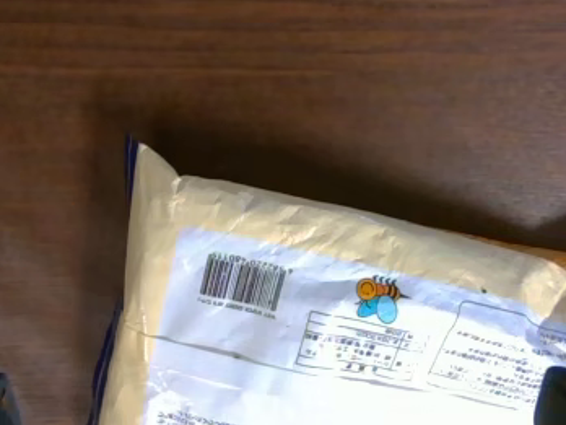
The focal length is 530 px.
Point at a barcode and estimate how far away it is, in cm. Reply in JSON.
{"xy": [244, 282], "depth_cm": 16.6}
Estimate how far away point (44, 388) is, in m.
0.22
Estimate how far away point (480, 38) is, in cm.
17.8
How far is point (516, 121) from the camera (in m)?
0.19
